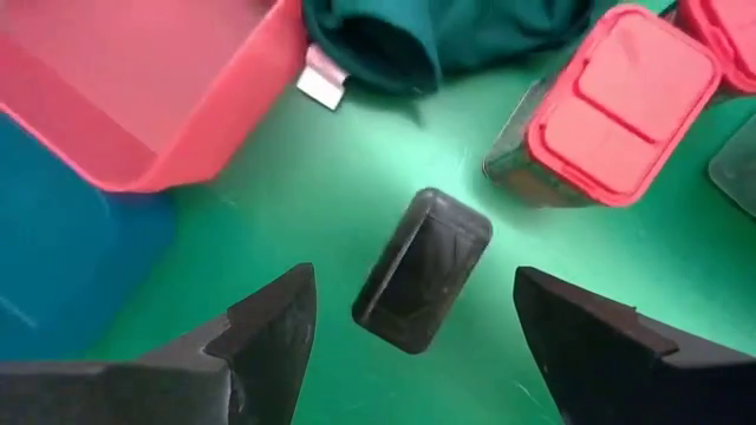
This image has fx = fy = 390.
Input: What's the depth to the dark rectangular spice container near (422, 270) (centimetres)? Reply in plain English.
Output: Estimated at 13.8 cm.
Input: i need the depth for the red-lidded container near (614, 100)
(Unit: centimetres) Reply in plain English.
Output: Maybe 13.6 cm.
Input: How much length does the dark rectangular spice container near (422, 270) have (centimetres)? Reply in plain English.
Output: Estimated 5.8 cm.
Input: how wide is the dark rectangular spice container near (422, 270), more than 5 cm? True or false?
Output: false
